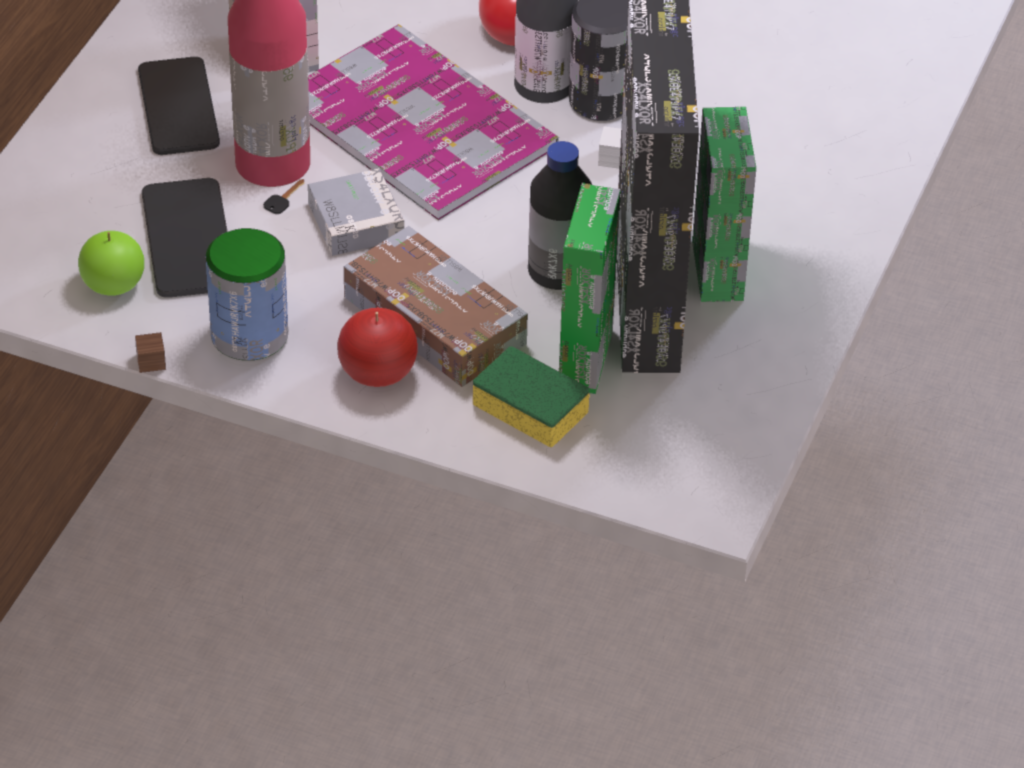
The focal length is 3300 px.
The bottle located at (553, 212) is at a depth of 313 centimeters.
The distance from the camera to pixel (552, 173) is 312 centimeters.
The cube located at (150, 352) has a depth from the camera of 310 centimeters.
